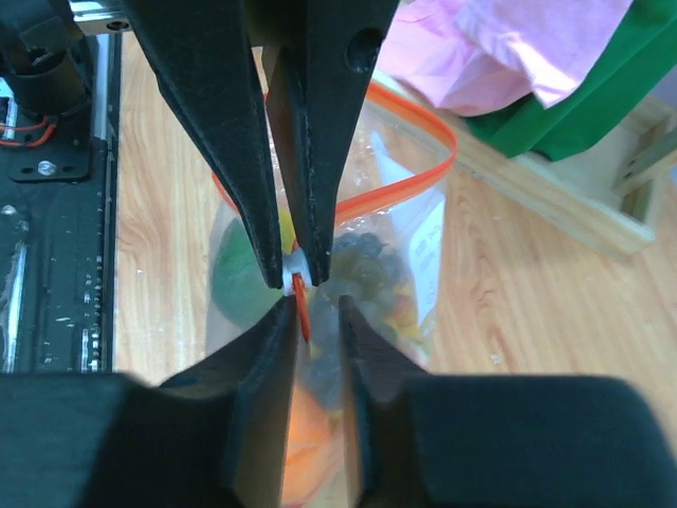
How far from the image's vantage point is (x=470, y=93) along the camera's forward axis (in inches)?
15.54

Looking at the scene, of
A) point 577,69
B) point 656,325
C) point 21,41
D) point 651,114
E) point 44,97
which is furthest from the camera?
point 651,114

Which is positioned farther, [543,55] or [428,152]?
[428,152]

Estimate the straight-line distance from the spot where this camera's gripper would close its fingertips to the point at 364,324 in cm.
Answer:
3.9

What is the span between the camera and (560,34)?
10.24 inches

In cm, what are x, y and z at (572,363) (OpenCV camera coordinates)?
(24.5, 11.6, 42.2)

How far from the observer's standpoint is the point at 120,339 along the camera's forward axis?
35.2 cm

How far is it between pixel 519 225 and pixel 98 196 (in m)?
0.455

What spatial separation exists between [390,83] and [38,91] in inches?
13.77

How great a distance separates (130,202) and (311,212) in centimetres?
34.8

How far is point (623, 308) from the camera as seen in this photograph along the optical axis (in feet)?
1.509

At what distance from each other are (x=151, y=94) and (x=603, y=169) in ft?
1.857

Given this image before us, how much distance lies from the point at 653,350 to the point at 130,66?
66.7 cm

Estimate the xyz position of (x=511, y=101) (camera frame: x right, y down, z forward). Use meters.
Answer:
(0.162, -0.138, 0.375)

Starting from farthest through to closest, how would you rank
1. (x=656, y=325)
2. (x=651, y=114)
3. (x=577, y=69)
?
(x=651, y=114), (x=656, y=325), (x=577, y=69)

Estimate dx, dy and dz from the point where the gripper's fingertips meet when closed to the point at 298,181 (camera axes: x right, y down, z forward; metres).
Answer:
(-0.003, -0.038, -0.039)

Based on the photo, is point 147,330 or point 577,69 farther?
point 147,330

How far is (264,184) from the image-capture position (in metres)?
0.103

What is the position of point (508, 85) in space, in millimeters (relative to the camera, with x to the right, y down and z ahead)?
(152, -147, 360)

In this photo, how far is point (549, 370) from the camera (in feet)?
1.358

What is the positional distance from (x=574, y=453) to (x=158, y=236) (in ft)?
1.352

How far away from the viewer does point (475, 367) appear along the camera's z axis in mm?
401

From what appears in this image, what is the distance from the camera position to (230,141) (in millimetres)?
89

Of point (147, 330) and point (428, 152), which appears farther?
point (428, 152)

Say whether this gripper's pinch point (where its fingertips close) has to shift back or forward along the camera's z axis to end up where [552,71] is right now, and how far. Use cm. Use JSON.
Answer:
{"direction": "forward", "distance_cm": 11.9}

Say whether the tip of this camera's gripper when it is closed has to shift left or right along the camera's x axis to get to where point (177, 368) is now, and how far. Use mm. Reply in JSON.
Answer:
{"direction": "left", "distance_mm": 129}

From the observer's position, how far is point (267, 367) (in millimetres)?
83
